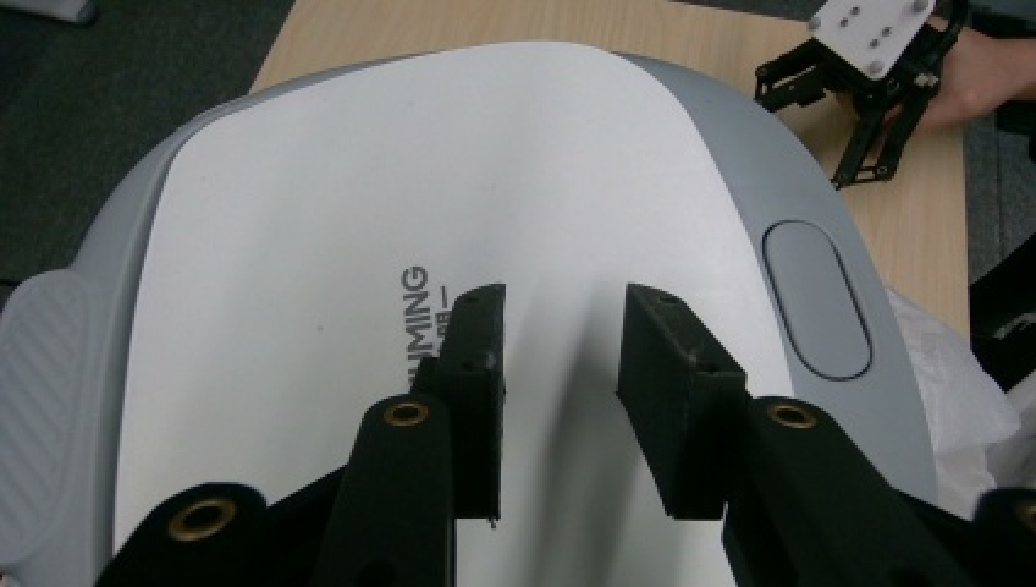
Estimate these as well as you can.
Query: How long is the grey oval button from one end to the other?
Result: About 4.1 centimeters, I think.
Query: Tell me how far into the scene the grey oval button sits, measured from the camera.
Result: Somewhere near 13.0 centimeters.
Query: Quick check: how far is the grey oval button located at (817, 297) from the white lid located at (367, 221)?
Result: Just about 11.6 centimeters.
Query: How far is the white lid from me, looking through this camera?
Result: About 14.1 centimeters.
